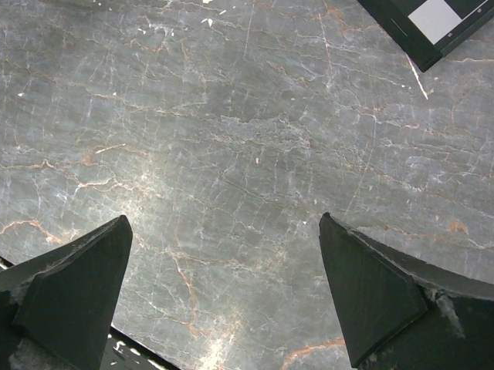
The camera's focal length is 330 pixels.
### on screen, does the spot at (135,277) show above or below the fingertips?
In the photo, the spot at (135,277) is below the fingertips.

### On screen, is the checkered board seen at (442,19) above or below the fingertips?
The checkered board seen at (442,19) appears above the fingertips in the image.

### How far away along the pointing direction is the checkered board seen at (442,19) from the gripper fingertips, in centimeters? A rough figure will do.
Estimated 23 cm.

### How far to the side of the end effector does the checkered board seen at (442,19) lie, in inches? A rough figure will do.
It comes to 8 in right.

